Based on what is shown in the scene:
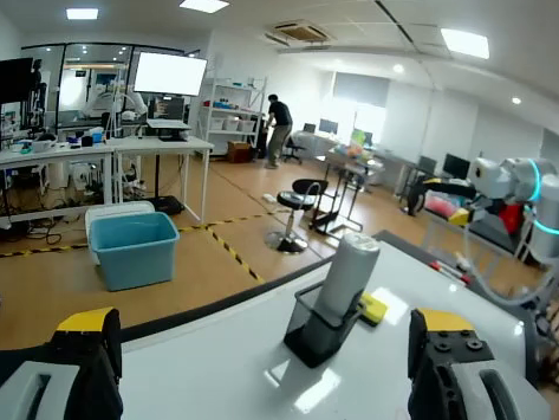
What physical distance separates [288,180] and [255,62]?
2.652 metres

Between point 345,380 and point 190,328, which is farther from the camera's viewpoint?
point 190,328

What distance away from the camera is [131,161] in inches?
118.82

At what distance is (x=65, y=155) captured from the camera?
1134 mm

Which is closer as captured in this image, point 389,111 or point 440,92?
point 440,92

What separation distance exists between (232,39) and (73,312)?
5011 mm

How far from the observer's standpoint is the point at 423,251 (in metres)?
0.750

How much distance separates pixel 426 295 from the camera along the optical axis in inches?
20.30

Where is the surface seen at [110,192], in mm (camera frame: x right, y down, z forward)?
(-1211, -123, 1502)

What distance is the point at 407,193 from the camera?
4496 mm

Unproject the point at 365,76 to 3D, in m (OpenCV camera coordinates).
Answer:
(1.846, -2.792, 4.511)

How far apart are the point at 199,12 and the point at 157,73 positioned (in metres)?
2.345

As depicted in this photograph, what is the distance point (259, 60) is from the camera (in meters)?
4.530

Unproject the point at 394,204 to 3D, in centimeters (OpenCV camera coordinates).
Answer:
(212.4, -10.1, 430.0)

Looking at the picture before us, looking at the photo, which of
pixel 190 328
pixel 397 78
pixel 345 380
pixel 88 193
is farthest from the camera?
pixel 397 78

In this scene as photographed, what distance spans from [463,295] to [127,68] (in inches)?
237.02

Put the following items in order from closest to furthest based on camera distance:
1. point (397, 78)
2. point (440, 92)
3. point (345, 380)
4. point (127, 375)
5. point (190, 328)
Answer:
point (127, 375) < point (345, 380) < point (190, 328) < point (440, 92) < point (397, 78)

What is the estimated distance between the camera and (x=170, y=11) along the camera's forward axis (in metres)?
2.782

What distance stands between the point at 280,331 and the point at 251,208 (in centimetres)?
244.1

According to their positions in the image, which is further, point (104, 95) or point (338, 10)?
point (338, 10)

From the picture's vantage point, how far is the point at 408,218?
3.719 metres

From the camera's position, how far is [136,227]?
4.808 ft

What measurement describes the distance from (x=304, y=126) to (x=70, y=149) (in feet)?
16.880
